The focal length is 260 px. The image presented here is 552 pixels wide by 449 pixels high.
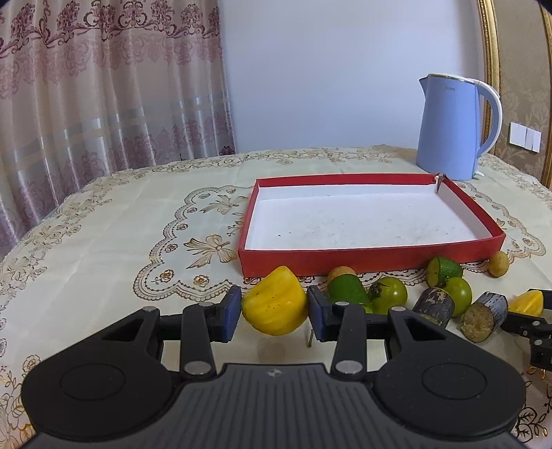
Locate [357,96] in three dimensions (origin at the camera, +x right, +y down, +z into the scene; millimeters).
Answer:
(376, -599, 1012)

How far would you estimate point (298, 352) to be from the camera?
0.176m

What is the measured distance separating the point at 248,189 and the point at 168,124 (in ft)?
2.485

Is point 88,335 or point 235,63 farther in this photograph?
point 235,63

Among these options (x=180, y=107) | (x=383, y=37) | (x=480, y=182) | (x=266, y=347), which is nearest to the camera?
(x=266, y=347)

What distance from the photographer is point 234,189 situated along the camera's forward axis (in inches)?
17.73

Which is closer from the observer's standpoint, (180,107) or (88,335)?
(88,335)

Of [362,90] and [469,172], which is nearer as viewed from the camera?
[469,172]

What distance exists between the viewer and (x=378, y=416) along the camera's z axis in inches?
1.63

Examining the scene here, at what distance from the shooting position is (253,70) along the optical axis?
3.651ft

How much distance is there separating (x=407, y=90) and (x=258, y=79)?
71.0 centimetres

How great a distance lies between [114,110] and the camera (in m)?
0.747

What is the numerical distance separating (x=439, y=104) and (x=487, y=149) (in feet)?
0.492

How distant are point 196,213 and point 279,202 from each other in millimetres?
127

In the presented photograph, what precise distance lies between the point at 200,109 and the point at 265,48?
44.4cm

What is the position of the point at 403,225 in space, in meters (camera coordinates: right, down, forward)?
(0.170, -0.005, 0.309)

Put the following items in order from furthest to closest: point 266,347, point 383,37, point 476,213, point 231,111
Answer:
1. point 231,111
2. point 383,37
3. point 476,213
4. point 266,347

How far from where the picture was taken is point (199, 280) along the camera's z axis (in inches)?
9.91

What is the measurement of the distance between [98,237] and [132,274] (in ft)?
0.472

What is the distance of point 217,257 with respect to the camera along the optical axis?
0.283 metres

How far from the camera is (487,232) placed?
25.1 cm

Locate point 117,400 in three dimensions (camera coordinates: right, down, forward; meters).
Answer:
(-0.036, 0.040, 0.042)

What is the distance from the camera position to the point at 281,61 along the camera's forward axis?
104.4cm
